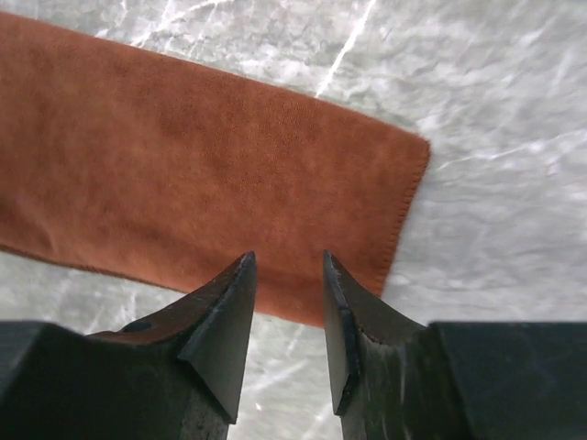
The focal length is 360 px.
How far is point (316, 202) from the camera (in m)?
0.230
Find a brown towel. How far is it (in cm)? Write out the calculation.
Location: (151, 167)
Edge pixels: (160, 284), (218, 71)
Span in the image = √((218 - 160)² + (284 - 71)²) = 221 px
Actual span ≈ 14.2 cm
Depth = focal length · actual span / span in the image = 360 · 14.2 / 221 = 23.1 cm
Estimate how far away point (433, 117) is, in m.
0.227
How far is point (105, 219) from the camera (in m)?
0.235
